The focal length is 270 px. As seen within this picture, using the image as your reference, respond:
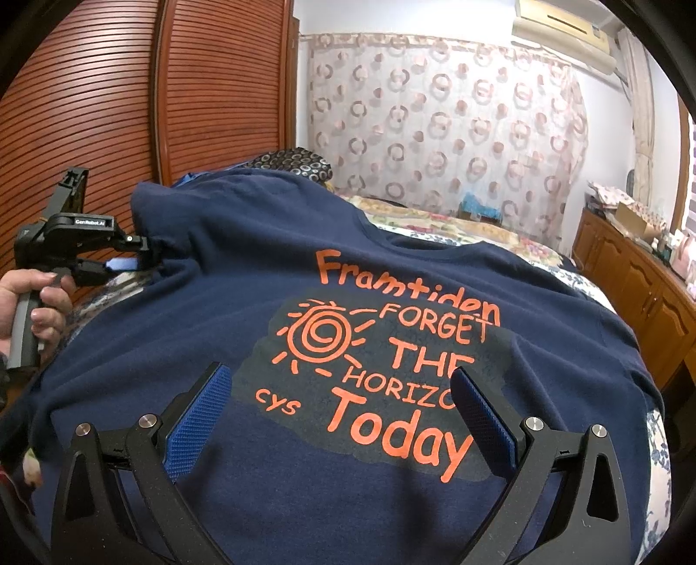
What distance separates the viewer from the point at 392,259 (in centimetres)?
28.7

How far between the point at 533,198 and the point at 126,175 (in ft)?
7.654

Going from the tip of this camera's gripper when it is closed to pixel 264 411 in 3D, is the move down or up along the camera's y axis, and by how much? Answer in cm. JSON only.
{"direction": "down", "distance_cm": 3.8}

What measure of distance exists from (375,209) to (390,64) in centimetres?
130.5

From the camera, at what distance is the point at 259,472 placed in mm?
112

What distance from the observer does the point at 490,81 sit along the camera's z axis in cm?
126.7

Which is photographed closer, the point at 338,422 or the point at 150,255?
the point at 338,422

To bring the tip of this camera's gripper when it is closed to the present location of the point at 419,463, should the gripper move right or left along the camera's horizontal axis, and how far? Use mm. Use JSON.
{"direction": "right", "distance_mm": 42}

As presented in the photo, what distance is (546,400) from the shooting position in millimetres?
134

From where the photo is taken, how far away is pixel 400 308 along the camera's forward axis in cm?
22.9

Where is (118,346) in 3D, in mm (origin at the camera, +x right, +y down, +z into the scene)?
(-186, 48, 164)

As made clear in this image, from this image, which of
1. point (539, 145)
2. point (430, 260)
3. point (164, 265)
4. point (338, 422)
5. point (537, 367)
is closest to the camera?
point (338, 422)

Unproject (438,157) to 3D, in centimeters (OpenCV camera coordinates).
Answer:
(73.6, -98.8, 175.7)

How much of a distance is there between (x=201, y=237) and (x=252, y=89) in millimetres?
1044

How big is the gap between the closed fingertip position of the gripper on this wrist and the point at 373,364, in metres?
0.059

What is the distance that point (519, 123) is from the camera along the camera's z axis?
4.389ft

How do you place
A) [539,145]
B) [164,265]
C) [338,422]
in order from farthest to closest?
[539,145] > [164,265] > [338,422]

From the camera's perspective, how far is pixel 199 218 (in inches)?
10.52

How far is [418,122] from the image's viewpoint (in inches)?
65.94

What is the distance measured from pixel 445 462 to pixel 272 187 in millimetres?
346

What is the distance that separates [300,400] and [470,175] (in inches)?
81.76

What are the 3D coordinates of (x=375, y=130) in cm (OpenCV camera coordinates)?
(27.2, -124.2, 183.3)

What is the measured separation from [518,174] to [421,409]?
2085 mm

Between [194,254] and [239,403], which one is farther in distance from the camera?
[194,254]

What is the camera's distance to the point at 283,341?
0.636ft

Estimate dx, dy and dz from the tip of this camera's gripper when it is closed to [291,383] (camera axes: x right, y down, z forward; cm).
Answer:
(-3.3, 2.5, 3.6)
